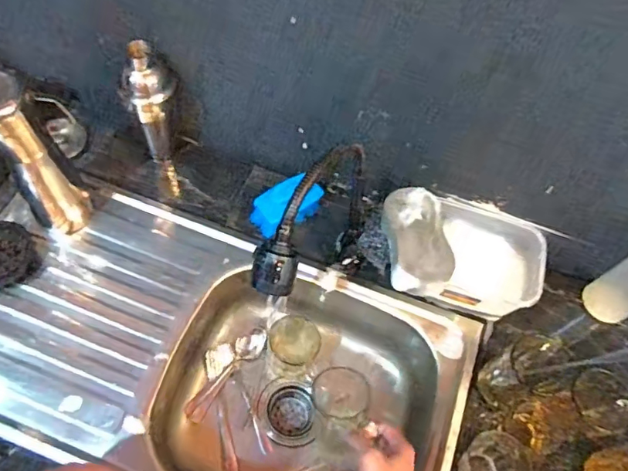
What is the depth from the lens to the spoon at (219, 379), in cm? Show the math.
Edge pixels: (264, 330), (185, 415)
Real size parallel to the image plane ≈ 18.7 cm
Size in the image = √((264 - 185)² + (415 - 330)²) = 116 px
Focal length ≈ 490 px
Depth = focal length × real size / size in the image = 490 × 18.7 / 116 = 79.0 cm
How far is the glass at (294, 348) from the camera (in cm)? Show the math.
Edge pixels: (292, 314), (292, 374)
Real size parallel to the image plane ≈ 9.5 cm
Size in the image = 374 - 314 = 60 px
Depth = focal length × real size / size in the image = 490 × 9.5 / 60 = 77.6 cm
